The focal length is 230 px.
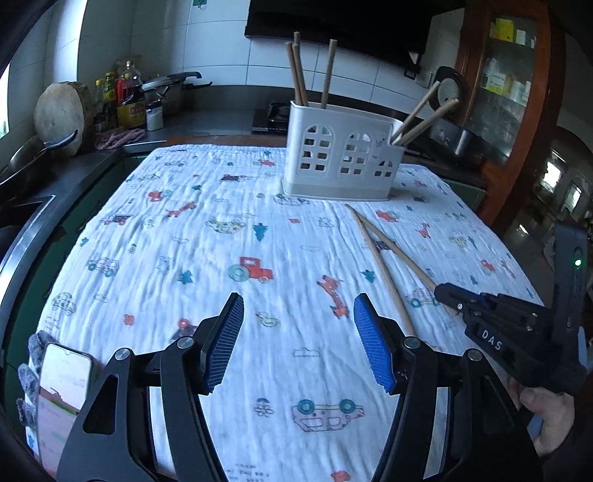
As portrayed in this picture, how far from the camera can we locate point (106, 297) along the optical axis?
0.17m

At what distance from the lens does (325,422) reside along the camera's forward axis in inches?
5.11

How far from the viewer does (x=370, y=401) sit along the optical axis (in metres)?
0.14

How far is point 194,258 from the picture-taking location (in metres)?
0.23

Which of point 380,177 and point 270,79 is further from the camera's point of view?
point 270,79

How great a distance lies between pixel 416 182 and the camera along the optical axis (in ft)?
1.65

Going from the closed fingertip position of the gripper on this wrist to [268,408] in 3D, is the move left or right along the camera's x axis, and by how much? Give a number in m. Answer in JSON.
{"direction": "left", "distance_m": 0.022}

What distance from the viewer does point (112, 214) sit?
0.857ft

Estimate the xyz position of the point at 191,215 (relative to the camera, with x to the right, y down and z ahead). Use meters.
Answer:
(-0.146, -0.033, 0.285)

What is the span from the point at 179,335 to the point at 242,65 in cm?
114.4

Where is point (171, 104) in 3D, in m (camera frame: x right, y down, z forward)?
(-0.548, -0.576, 0.738)

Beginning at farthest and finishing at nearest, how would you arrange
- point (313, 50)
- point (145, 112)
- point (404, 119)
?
1. point (404, 119)
2. point (313, 50)
3. point (145, 112)

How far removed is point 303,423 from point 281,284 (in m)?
0.13

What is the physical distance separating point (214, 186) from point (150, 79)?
851mm

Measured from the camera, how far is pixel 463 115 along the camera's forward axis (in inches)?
36.89

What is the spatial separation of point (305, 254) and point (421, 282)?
0.15 meters

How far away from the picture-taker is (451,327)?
20.2cm

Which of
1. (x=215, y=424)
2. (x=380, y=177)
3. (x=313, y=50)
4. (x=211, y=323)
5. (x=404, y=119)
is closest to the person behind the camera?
(x=211, y=323)

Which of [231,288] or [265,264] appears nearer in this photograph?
[231,288]

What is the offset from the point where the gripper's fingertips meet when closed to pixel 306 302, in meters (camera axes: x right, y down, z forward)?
(0.007, 0.025, 0.082)

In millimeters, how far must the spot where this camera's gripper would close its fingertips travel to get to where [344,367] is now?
89

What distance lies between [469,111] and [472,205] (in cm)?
60.4

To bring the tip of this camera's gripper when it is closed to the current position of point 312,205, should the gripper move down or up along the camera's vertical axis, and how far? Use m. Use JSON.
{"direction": "up", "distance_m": 0.086}

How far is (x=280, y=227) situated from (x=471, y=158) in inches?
42.72

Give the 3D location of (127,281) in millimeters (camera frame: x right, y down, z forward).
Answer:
(-183, 45, 190)

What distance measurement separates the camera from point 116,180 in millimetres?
530

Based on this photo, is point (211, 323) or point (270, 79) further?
point (270, 79)
